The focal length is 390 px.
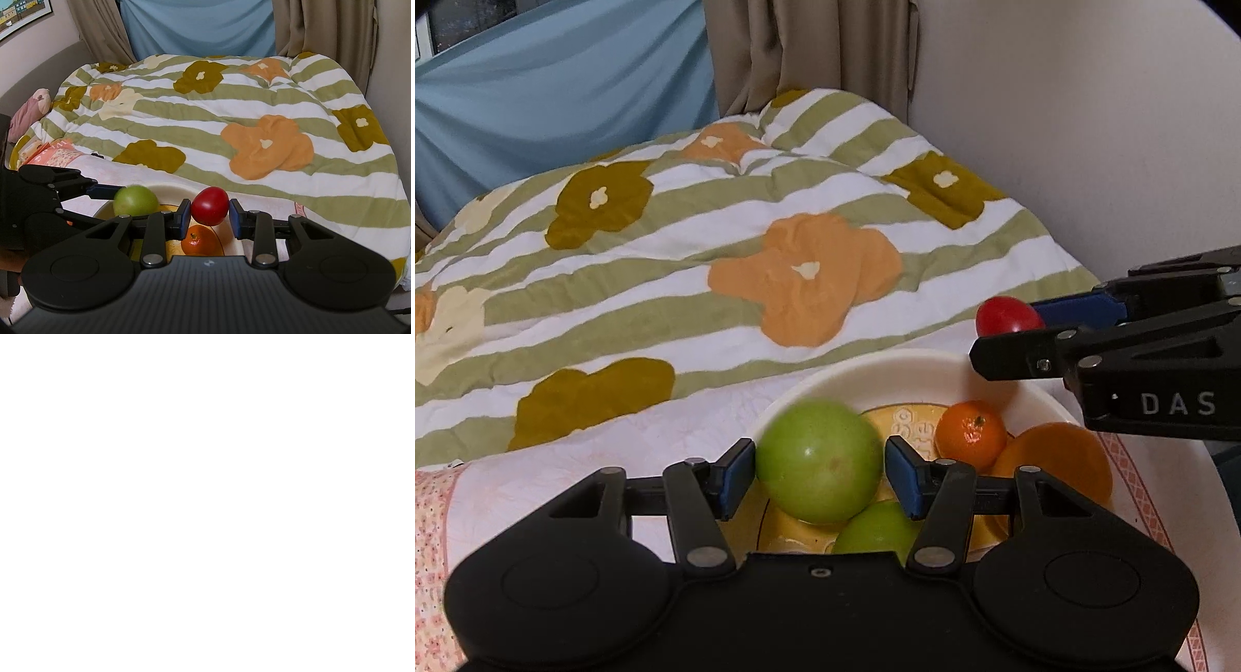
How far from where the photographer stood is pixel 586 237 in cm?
58.6

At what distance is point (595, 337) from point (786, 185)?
0.404 meters

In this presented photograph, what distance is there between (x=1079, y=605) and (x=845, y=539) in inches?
3.93

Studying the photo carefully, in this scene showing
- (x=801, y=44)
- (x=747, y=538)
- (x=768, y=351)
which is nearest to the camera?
(x=747, y=538)

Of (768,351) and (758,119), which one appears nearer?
(768,351)

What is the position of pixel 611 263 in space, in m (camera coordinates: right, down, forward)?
(-0.340, -0.157, 0.548)

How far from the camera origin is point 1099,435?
0.200 meters

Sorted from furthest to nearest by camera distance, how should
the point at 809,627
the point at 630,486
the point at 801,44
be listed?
the point at 801,44
the point at 630,486
the point at 809,627

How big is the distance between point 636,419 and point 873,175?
2.261ft

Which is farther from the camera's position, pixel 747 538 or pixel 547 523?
pixel 747 538

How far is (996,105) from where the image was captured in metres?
0.748

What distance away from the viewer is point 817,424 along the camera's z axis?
0.446 ft

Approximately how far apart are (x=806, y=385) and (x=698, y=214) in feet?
1.661

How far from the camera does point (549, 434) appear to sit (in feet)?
1.297

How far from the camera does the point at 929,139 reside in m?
1.064

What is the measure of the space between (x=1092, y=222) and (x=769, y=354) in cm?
74.6

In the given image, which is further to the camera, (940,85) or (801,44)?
(940,85)

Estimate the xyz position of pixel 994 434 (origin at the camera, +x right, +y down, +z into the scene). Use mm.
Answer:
(84, 36, 169)

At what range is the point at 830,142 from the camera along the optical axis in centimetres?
78.0

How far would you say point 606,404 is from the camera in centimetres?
41.8

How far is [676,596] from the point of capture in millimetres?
50

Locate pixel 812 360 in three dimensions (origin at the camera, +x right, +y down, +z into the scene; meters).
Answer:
(-0.010, 0.000, 0.471)

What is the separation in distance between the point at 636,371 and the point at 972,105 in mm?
1031
